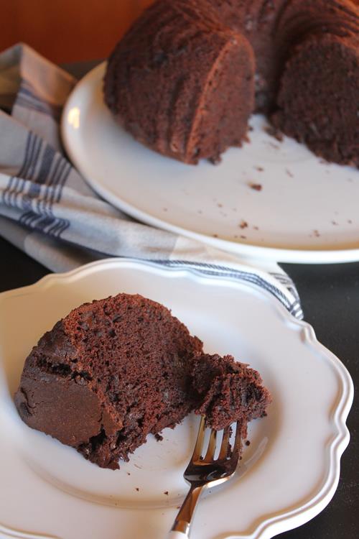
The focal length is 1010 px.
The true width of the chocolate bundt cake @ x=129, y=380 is 3 inches.
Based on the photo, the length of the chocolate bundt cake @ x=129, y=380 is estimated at 5 inches.
